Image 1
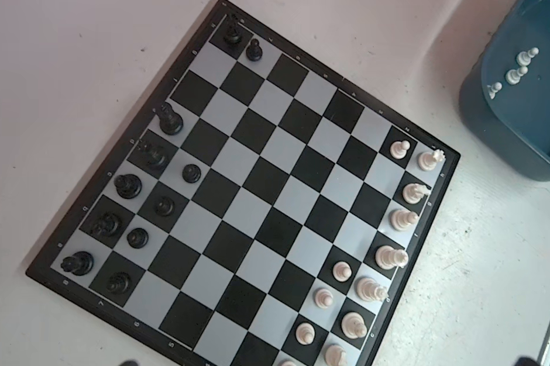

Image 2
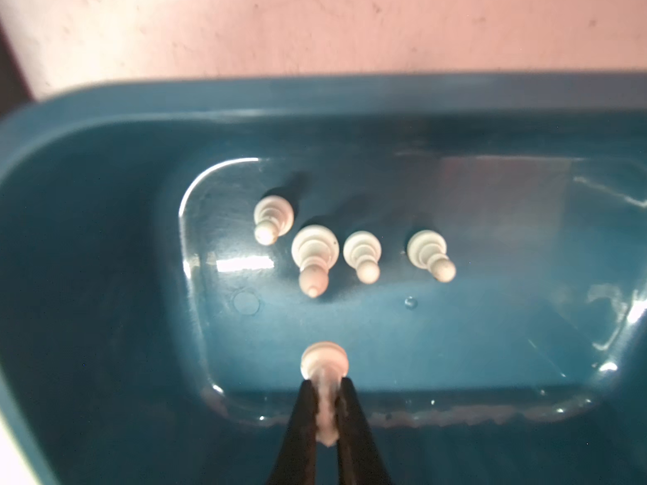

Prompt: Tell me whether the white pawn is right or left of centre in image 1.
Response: right

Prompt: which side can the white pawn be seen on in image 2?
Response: right

